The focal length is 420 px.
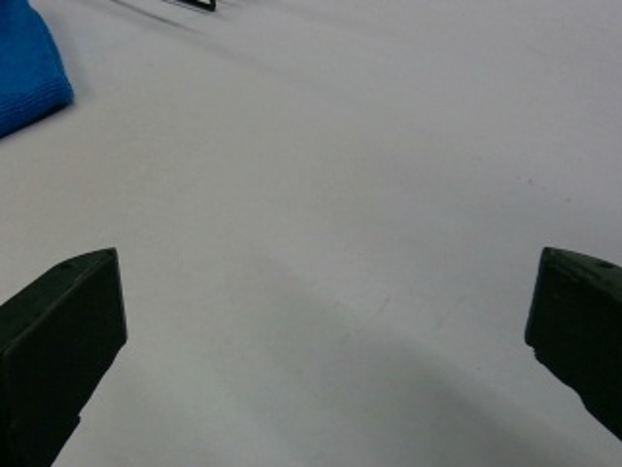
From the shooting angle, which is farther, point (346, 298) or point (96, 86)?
point (96, 86)

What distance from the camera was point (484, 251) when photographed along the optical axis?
158 millimetres

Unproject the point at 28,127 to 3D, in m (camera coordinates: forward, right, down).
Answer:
(0.243, -0.171, -0.064)

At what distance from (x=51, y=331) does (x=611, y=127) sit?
219mm

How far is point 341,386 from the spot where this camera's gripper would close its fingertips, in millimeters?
47

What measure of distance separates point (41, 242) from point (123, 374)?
84 mm

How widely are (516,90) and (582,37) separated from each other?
0.058 m

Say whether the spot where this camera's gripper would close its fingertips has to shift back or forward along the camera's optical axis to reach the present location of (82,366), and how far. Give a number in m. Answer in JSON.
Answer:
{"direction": "back", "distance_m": 0.038}

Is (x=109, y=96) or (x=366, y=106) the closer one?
(x=366, y=106)

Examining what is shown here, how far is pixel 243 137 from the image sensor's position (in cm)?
21.3

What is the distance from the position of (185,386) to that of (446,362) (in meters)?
0.085

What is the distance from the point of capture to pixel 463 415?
0.125 meters

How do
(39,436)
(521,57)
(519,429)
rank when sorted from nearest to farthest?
(39,436) < (519,429) < (521,57)

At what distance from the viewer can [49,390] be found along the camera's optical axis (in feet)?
0.215

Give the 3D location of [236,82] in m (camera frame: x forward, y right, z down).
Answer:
(0.243, -0.044, -0.088)

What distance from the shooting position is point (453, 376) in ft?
0.433

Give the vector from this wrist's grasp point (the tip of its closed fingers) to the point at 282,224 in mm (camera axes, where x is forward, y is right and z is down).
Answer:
(63, -14, -10)

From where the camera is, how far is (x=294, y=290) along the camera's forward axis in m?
0.156

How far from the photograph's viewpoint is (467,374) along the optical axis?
0.132 m

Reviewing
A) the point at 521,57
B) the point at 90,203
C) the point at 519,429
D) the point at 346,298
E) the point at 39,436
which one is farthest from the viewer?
the point at 521,57

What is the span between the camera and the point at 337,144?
201mm

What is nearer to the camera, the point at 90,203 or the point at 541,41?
the point at 90,203

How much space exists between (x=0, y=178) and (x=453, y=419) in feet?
0.799

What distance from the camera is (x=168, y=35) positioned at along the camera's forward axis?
28.9cm

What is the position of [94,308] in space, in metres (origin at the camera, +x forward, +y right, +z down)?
(0.079, -0.042, 0.015)

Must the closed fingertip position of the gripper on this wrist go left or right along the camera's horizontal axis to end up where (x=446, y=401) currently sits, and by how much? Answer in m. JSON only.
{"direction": "right", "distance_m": 0.038}

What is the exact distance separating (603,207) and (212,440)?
16.2cm
